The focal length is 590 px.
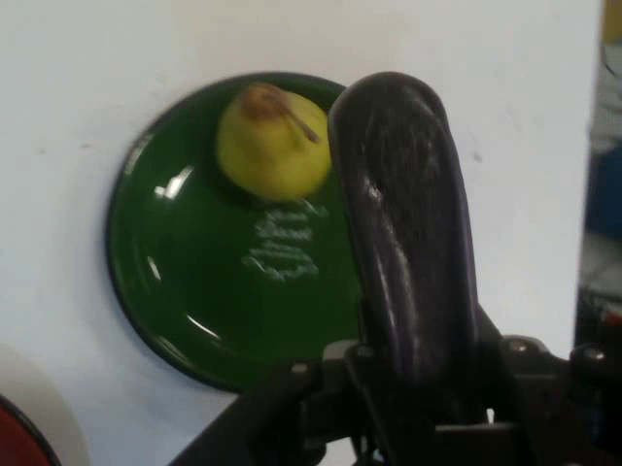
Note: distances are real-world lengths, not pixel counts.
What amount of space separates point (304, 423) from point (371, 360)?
0.066ft

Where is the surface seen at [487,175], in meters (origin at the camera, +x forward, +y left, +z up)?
(0.447, -0.133, 0.043)

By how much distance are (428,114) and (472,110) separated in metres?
0.314

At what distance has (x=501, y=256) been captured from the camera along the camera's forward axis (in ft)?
1.436

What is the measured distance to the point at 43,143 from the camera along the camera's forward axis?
41.0cm

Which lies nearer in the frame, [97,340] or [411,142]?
[411,142]

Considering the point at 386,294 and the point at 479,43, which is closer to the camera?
the point at 386,294

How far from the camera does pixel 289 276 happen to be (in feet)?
1.350

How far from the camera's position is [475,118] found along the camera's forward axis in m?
0.454

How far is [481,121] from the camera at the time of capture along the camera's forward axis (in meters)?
0.454

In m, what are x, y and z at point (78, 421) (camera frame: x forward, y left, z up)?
(0.383, 0.150, -0.123)

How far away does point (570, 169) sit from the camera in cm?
45.6

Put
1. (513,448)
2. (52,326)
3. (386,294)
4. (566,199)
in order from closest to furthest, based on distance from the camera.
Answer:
(513,448) → (386,294) → (52,326) → (566,199)

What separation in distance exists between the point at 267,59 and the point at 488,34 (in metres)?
0.177

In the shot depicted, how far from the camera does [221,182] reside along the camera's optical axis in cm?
41.6

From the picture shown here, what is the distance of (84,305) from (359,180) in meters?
0.297

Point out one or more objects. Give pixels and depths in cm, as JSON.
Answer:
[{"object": "eggplant", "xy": [408, 223], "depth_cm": 15.5}, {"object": "green plate", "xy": [195, 281], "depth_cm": 40.1}]

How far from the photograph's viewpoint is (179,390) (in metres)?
0.394
